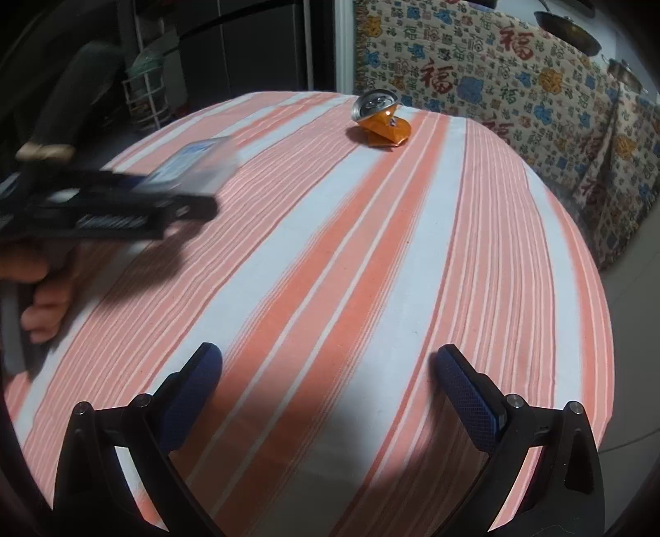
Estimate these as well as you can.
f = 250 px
Depth reading at point 185,392? Give it in millimeters. Roughly is fine. -> 73 mm
please estimate depth for point 385,440
Give it in millimeters. Roughly is fine. -> 87 mm
How much distance separates the camera from point 369,479? Give it in millimeters. Roughly is fine. -> 76 mm
Judging from the image, how far is point 269,312 from point 370,153? Give it in millimeters. Roughly is fine. -> 186 mm
What is the distance between the camera and point 469,149? Give it in millimeters. Roughly is fine. -> 241 mm
camera distance: point 202,164 less than point 269,312? -> no
